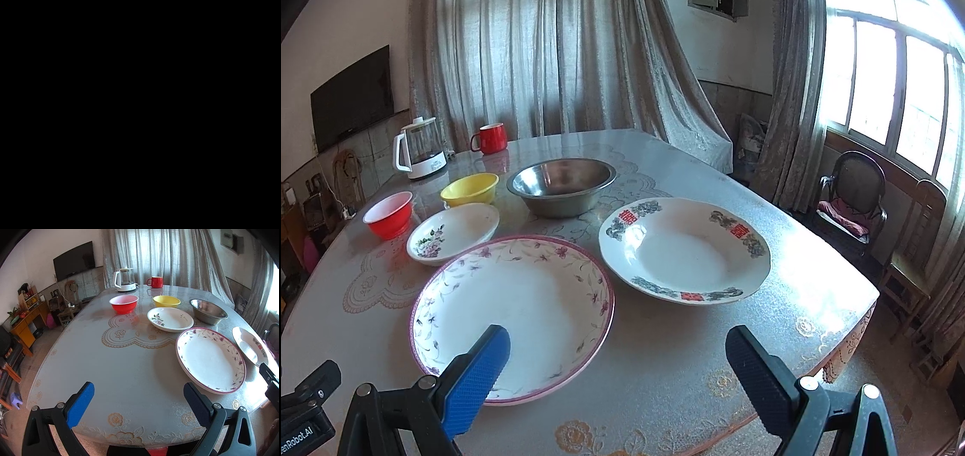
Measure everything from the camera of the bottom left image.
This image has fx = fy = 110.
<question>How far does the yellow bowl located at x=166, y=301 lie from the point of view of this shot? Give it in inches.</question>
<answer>About 17.1 inches.</answer>
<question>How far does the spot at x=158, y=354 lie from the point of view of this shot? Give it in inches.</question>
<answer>About 10.0 inches.</answer>
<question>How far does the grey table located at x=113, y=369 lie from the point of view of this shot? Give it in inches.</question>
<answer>About 9.2 inches.</answer>
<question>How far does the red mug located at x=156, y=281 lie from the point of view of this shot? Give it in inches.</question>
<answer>About 25.1 inches.</answer>
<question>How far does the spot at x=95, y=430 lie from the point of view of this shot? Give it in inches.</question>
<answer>About 5.5 inches.</answer>
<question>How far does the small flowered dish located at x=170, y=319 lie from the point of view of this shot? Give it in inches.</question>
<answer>About 14.3 inches.</answer>
